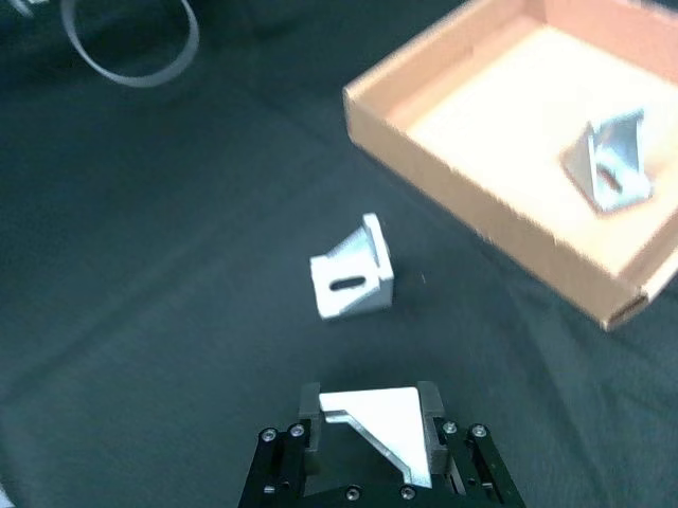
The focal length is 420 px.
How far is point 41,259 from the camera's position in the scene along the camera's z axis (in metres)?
0.267

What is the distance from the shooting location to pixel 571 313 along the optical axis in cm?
22.4

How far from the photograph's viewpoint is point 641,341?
21.4cm

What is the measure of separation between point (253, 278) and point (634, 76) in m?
0.310

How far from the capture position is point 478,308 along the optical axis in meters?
0.230

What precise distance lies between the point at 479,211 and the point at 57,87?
357mm

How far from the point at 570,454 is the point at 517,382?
3.8 cm

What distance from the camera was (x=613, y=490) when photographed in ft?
0.606

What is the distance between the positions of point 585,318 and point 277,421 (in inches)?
6.75

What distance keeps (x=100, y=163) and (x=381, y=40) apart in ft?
0.801

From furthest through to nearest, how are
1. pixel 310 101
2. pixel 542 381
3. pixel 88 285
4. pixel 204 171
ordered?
pixel 310 101 > pixel 204 171 > pixel 88 285 > pixel 542 381

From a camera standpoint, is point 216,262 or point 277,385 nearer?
point 277,385

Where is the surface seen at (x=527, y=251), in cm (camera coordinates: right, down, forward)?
(10.3, -0.2, 22.6)

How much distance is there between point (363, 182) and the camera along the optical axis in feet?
0.909

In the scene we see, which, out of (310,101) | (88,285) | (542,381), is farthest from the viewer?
(310,101)

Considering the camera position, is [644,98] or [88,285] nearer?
[88,285]

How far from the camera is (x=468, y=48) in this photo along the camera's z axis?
1.063 feet

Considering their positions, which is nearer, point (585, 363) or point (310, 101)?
point (585, 363)

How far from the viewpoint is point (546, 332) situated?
22.0 cm

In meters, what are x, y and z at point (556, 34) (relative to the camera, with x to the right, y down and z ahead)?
(0.176, -0.178, 0.333)

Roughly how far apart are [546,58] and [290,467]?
1.117ft

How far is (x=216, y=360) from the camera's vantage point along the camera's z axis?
0.745 feet

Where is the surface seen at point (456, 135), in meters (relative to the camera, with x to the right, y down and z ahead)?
(0.082, -0.083, 0.289)
